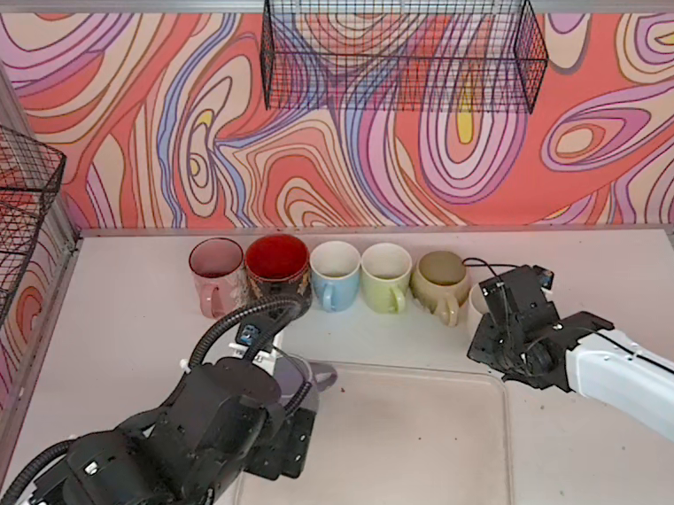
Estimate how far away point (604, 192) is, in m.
1.22
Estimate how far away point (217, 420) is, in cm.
46.7
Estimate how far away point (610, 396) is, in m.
0.62
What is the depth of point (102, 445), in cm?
46.0
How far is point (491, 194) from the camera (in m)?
1.22
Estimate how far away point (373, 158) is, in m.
1.15
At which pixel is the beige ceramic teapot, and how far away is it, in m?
(442, 285), 1.032 m
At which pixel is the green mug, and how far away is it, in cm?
(383, 268), 107.0 cm
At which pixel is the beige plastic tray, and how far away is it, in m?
(421, 454), 0.953 m
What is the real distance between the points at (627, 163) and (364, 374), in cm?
61.3
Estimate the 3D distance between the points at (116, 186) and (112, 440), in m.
0.82
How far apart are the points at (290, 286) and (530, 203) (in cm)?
51.0
